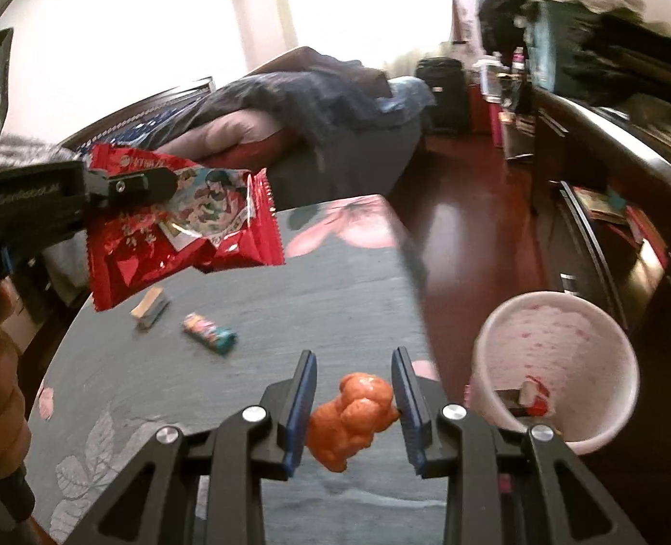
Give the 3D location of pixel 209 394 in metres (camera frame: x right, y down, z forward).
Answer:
(-0.113, 0.105, 0.228)

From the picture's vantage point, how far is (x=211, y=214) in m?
0.153

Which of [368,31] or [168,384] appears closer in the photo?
[168,384]

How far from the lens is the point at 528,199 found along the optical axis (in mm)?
1359

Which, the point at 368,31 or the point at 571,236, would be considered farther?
the point at 368,31

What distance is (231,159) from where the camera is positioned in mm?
622

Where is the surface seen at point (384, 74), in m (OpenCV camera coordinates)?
(0.156, -0.689, 0.853)

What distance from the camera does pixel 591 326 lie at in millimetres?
286

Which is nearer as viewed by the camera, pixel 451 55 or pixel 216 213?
pixel 216 213

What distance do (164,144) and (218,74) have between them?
2.685 metres

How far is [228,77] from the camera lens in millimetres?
2684

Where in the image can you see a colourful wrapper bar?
[208,338]

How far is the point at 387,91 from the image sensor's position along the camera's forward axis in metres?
0.928

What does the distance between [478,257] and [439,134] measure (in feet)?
5.940

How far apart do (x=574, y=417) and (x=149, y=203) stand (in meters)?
0.578

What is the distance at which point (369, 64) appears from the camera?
2483 mm

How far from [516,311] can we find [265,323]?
30.9 cm

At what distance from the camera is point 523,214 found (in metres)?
1.262
